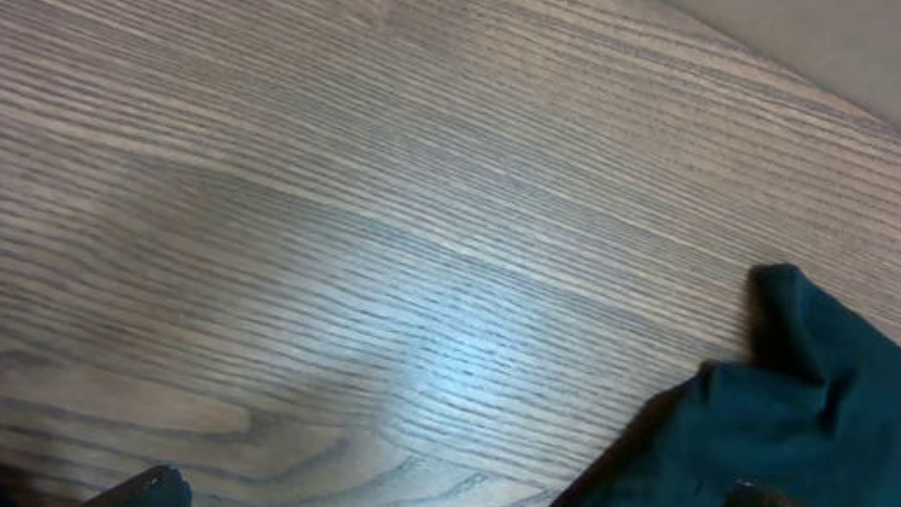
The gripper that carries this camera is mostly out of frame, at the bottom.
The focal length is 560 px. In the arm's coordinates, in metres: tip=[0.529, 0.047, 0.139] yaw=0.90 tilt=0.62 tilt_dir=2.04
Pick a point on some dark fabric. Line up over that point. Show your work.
Dark fabric: pixel (824, 423)
Spot straight below the gripper: (353, 414)
Gap right in the image ≈ 0.236 m
Gap up in the image ≈ -0.007 m
Image right, in the arm's axes = (cos(yaw), sin(yaw)) = (cos(0.90), sin(0.90)) = (0.622, 0.783)
Image up, in the arm's axes = (-sin(yaw), cos(yaw)) = (-0.783, 0.622)
Move = gap right × image right + gap up × image up = 0.236 × (0.622, 0.783) + (-0.007) × (-0.783, 0.622) = (0.152, 0.180) m
Goal = tip + move = (0.529, 0.047) + (0.152, 0.180) = (0.681, 0.227) m
Length of the move = √(0.152² + 0.180²) = 0.236 m
Lined up already (within 0.02 m)? 0.236 ≥ 0.02, so no
